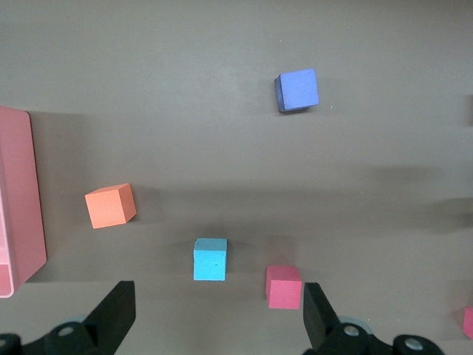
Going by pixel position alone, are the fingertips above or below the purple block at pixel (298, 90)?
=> Below
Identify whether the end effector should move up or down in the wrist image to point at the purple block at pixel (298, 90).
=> Up
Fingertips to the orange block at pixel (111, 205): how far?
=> 39.4 centimeters
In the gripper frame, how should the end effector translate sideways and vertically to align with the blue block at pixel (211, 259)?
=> Left by 4.0 centimeters, down by 10.8 centimeters
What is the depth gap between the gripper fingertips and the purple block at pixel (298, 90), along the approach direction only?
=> 32.6 centimeters
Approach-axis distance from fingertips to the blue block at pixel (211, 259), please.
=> 34.0 centimeters
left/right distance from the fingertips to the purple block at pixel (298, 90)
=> Right by 10.8 centimeters
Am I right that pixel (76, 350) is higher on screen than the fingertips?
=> No
